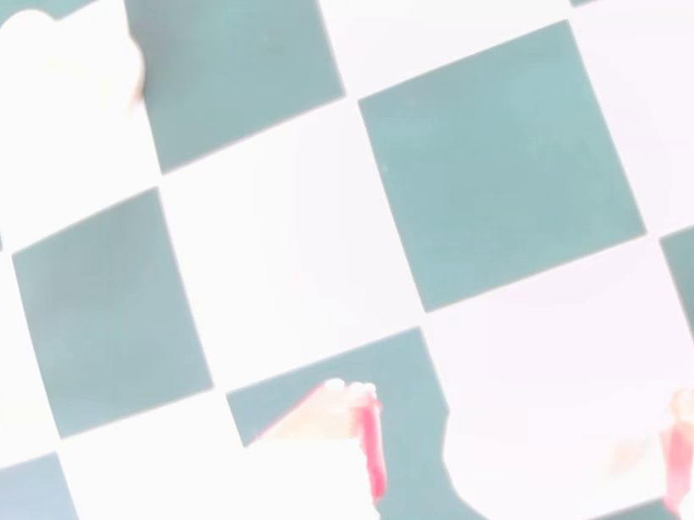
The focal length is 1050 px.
Less than 38 centimeters between the lens and point [484, 378]? Return a boolean.
=> True
Estimate the real-world distance between point [484, 378] and point [163, 171]. [cm]
=> 6.5 centimeters.
From the camera, how far is point [391, 153]? [cm]
=> 16.4 centimeters.
i need the depth for point [442, 216]
[cm]
=> 16.1 centimeters.
I want to know how far point [443, 510] is from the camera. [cm]
=> 15.9 centimeters.
What is the depth value of point [129, 398]? [cm]
=> 17.6 centimeters.
